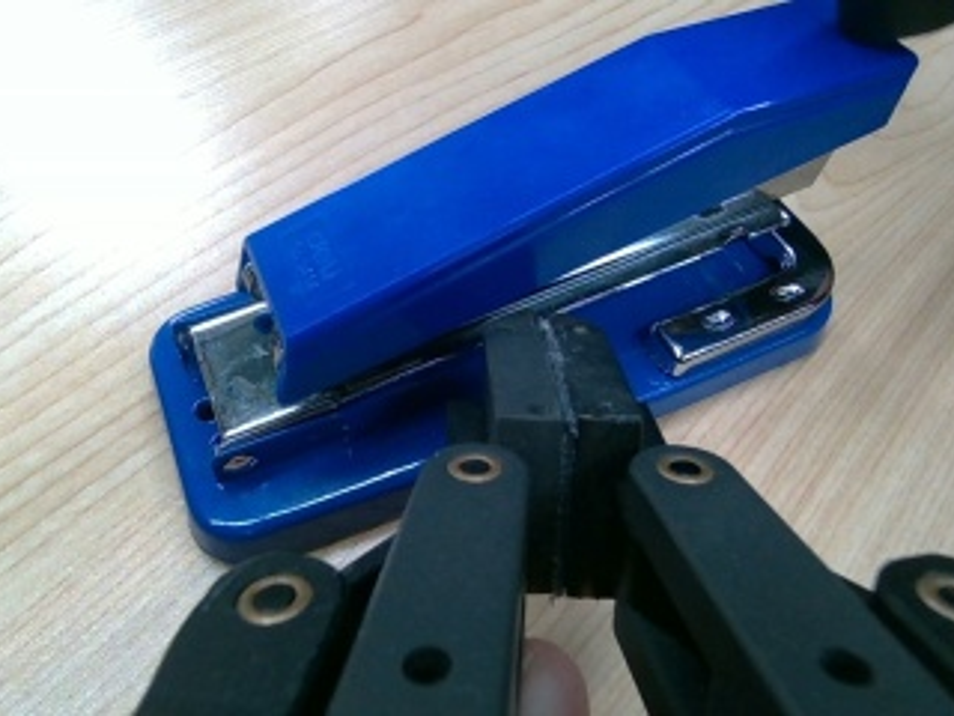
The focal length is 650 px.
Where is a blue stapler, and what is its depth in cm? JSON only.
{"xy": [591, 207], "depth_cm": 9.0}
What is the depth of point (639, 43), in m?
0.101
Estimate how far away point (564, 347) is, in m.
0.076
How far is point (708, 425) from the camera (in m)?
0.126
